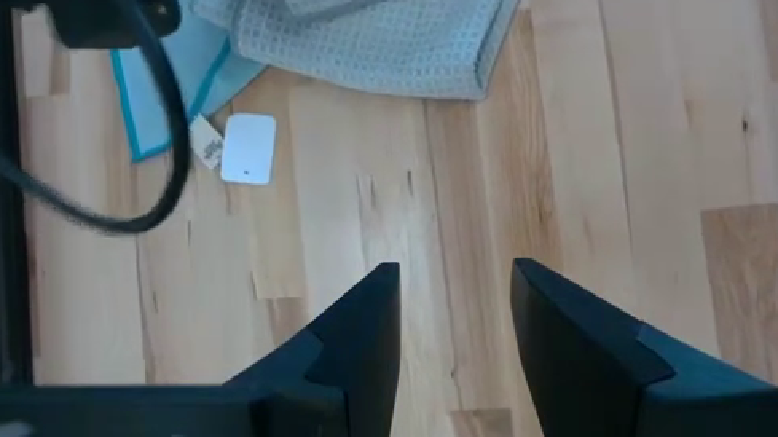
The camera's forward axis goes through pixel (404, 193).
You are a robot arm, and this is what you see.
1. I'm trying to figure out where the small white tag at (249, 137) is compared to the tips of the gripper fingers. Can you give me x, y, z in inches? The axes follow the camera: x right, y down, z forward.
(-4.8, -2.3, 10.3)
